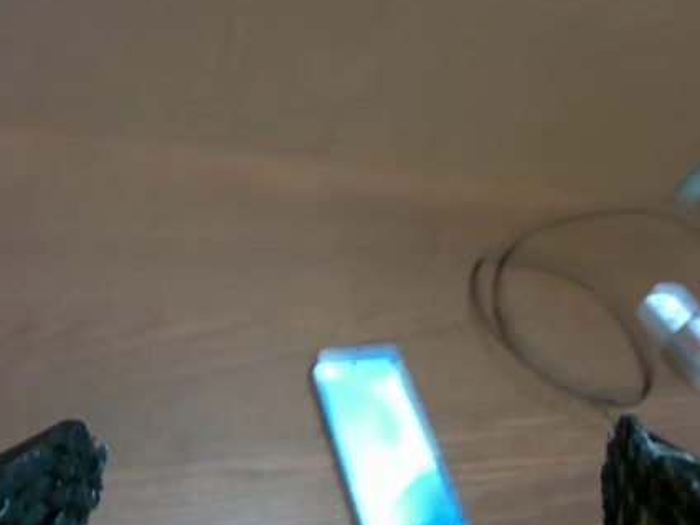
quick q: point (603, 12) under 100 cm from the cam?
Yes
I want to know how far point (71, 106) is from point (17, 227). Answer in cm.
About 16.9 cm, straight-line.
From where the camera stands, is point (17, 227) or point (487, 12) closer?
I'd say point (17, 227).
